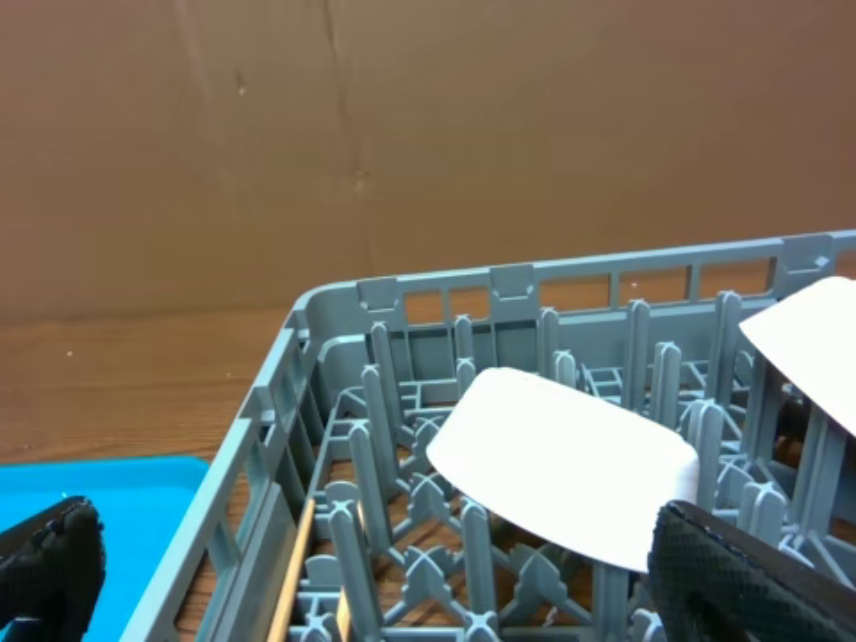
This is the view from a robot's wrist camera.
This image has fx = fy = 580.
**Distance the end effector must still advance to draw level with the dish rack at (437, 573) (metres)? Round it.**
About 0.12 meters, forward only.

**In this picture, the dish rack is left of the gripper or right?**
Right, as far as I can tell.

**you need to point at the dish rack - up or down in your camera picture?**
Should be down.

